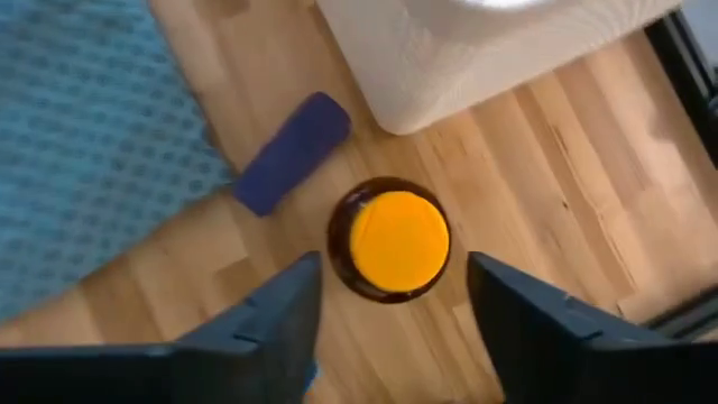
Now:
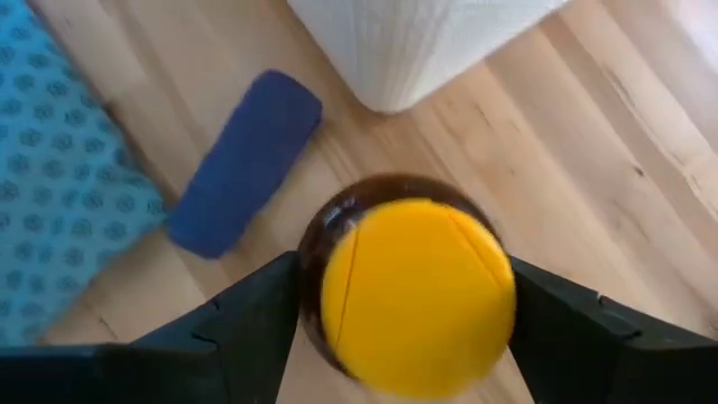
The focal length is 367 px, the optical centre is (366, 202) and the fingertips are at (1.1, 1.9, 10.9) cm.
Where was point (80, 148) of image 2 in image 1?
[178, 124]
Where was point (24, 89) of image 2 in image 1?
[146, 76]
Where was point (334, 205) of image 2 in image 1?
[354, 192]
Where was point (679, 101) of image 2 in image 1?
[601, 162]
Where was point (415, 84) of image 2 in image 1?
[421, 118]
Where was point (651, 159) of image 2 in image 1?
[575, 198]
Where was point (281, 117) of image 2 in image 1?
[323, 127]
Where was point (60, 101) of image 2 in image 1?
[169, 89]
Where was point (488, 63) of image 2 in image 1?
[471, 111]
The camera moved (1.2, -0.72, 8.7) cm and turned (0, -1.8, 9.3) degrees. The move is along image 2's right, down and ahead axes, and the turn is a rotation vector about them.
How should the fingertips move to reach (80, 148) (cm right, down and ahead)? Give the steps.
Match in image 1: (178, 124)
Lens distortion: small
With the camera's turn undone = (178, 124) rotated by (0, 1.8, -9.3) degrees = (182, 155)
Shift in x = 182 - 80 = 102 px
Pixels from centre = 182 - 366 = -184 px
Depth = (focal length × move right - pixels from centre × move ahead) / shift = (367 × 1.2 - (-184) × 8.7) / 102 = (440.4 - (-1600.8)) / 102 = 2041.2 / 102 = 20.0 cm
Right of the camera ≈ -15.8 cm
Down from the camera ≈ -3.0 cm
From the fingertips = (right, down, depth) - fingertips = (-15.8, -3.0, 20.0) - (1.1, 1.9, 10.9) = (-16.9, -4.9, 9.1) cm
Would closing now pinch that exact spot? no
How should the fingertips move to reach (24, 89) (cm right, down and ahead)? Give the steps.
Match in image 1: (146, 76)
Lens distortion: small
With the camera's turn undone = (146, 76) rotated by (0, 1.8, -9.3) degrees = (144, 114)
Shift in x = 144 - 24 = 120 px
Pixels from centre = 144 - 366 = -222 px
Depth = (focal length × move right - pixels from centre × move ahead) / shift = (367 × 1.2 - (-222) × 8.7) / 120 = (440.4 - (-1931.4)) / 120 = 2371.8 / 120 = 19.8 cm
Right of the camera ≈ -18.7 cm
Down from the camera ≈ -6.2 cm
From the fingertips = (right, down, depth) - fingertips = (-18.7, -6.2, 19.8) - (1.1, 1.9, 10.9) = (-19.8, -8.1, 8.9) cm
Would closing now pinch that exact spot? no
